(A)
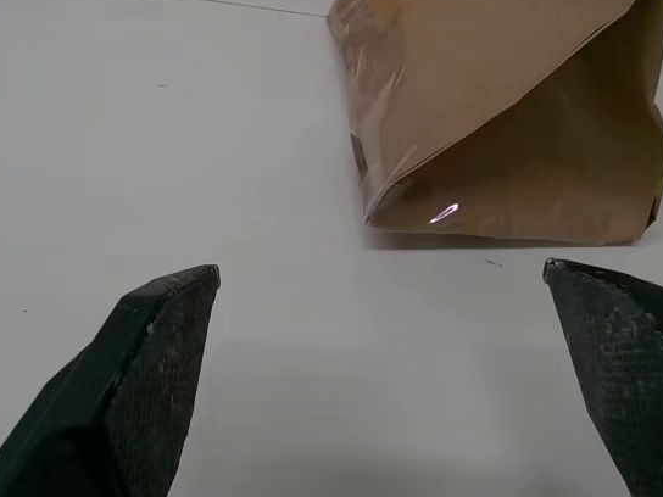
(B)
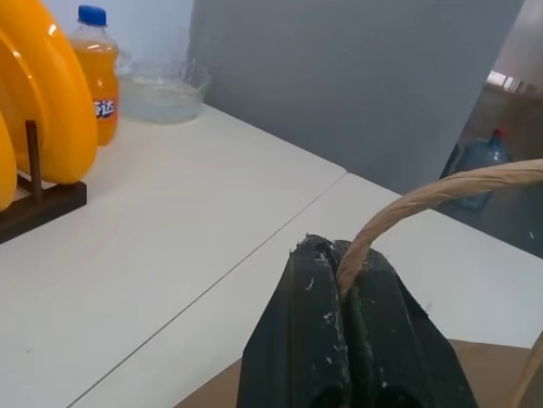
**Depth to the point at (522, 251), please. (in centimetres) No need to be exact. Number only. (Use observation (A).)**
17

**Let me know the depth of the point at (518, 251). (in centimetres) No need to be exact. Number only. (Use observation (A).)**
17

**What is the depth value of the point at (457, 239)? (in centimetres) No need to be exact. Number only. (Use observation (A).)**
18

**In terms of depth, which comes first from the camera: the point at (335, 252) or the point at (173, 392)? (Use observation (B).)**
point at (335, 252)

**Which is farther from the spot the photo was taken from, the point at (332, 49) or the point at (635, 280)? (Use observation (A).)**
point at (332, 49)

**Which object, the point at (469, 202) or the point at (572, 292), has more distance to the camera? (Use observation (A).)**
point at (469, 202)

